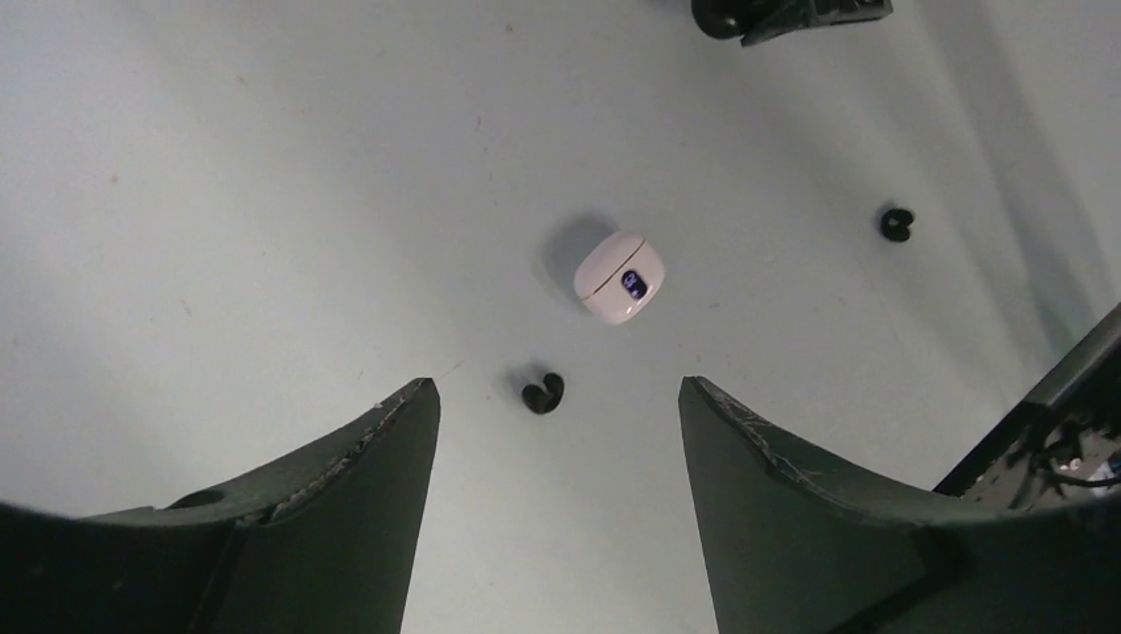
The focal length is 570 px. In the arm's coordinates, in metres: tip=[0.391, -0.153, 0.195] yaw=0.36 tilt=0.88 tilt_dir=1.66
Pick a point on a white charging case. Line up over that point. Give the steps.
White charging case: at (620, 274)
Where the gripper would land: (461, 341)
Error right in the picture ≈ 0.089 m
Error up in the picture ≈ 0.039 m
Picture right, in the arm's axes = (cos(yaw), sin(yaw)) = (cos(0.36), sin(0.36)) = (0.936, 0.352)
Picture up, in the arm's axes = (-sin(yaw), cos(yaw)) = (-0.352, 0.936)
Move = error right · picture right + error up · picture up = 0.089 · (0.936, 0.352) + 0.039 · (-0.352, 0.936) = (0.070, 0.068) m
New position = tip + move = (0.391, -0.153) + (0.070, 0.068) = (0.461, -0.085) m
Distance to move = √(0.070² + 0.068²) = 0.098 m
Already lined up (within 0.02 m)? 0.098 ≥ 0.02, so no
